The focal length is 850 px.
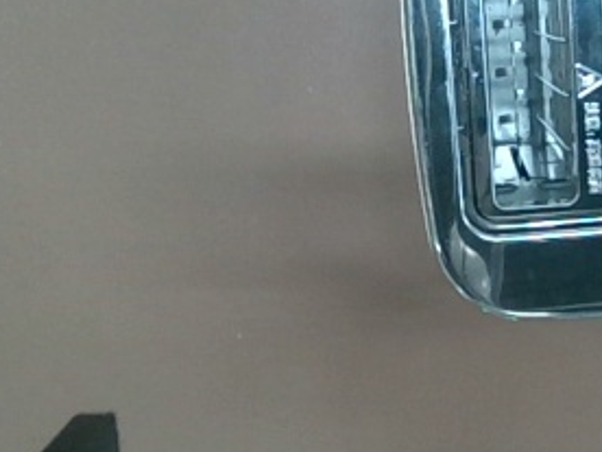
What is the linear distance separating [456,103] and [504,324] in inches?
9.80

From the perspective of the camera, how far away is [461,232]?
369 millimetres

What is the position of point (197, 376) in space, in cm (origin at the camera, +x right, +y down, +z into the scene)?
(-6.8, 10.1, 60.8)

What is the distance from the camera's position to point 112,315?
606 millimetres

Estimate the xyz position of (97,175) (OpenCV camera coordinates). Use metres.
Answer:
(-0.132, -0.035, 0.582)

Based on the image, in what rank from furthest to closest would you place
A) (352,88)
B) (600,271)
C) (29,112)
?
(29,112) → (352,88) → (600,271)

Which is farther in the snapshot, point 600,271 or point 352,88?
point 352,88

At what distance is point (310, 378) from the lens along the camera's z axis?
59.5 centimetres

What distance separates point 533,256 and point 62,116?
1.123 ft

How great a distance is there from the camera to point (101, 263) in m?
0.597

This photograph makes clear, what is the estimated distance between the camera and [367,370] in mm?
587

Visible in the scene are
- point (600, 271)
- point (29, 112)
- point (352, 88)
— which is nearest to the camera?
point (600, 271)

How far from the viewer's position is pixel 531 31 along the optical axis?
426 millimetres

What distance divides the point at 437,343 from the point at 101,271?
231mm

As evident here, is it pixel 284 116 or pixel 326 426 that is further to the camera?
pixel 326 426

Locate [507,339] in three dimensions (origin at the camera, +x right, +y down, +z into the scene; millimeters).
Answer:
(139, 76, 566)

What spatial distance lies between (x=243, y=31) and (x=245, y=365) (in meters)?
0.226

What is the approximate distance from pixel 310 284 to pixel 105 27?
0.702 ft

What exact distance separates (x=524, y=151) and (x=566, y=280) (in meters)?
0.109

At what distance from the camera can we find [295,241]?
1.876ft

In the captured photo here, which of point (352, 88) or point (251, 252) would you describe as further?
point (251, 252)

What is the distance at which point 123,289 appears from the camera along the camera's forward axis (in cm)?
60.0

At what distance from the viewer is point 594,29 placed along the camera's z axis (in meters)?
0.337
